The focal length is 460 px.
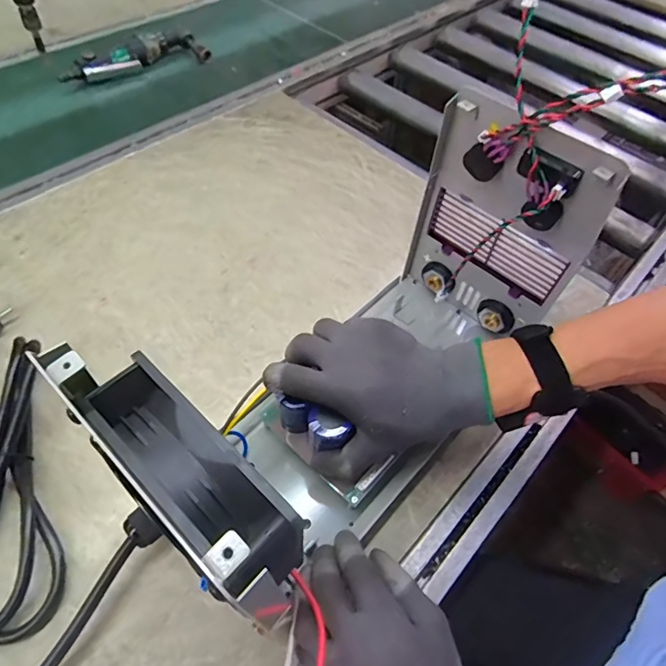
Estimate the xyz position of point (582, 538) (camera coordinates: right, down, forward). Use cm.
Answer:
(61.3, 50.6, 113.4)

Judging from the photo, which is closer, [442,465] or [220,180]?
[442,465]

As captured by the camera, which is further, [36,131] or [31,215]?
[36,131]

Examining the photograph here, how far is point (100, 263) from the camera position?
0.54m

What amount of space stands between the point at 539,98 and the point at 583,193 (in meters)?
0.80

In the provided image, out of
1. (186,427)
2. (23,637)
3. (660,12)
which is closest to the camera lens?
(186,427)

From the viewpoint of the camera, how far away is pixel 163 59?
80.7cm

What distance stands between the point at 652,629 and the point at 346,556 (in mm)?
323

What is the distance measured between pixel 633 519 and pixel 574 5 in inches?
53.80

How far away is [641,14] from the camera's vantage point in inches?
48.40

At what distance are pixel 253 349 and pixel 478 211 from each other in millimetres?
258

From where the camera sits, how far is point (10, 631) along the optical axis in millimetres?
335

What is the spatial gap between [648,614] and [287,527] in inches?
17.45

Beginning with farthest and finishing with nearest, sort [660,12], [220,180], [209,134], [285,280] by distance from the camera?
[660,12] → [209,134] → [220,180] → [285,280]

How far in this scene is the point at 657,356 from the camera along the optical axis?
30.8cm

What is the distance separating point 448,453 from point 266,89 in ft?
2.19

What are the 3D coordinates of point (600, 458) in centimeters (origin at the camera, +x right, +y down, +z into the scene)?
(70.4, 32.9, 121.3)

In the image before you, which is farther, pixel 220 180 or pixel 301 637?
pixel 220 180

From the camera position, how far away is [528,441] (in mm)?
452

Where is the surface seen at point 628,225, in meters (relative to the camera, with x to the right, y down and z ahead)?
(0.434, -0.158, 0.677)

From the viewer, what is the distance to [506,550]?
50.7cm

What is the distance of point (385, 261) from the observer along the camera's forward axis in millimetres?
567

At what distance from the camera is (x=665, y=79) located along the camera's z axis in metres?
1.05
